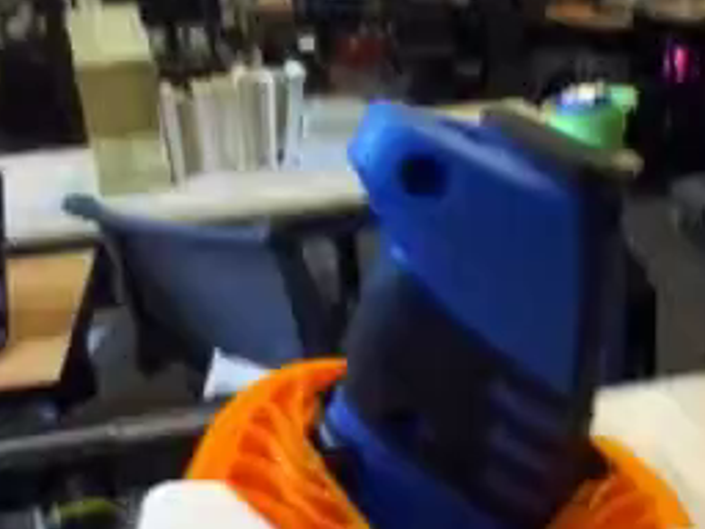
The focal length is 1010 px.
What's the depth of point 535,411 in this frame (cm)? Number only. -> 16.4
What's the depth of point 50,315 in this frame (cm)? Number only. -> 167.9
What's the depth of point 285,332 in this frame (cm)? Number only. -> 153.0
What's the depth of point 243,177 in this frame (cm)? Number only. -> 227.0
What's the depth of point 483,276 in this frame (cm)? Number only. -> 16.3
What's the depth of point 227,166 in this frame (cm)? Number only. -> 231.3
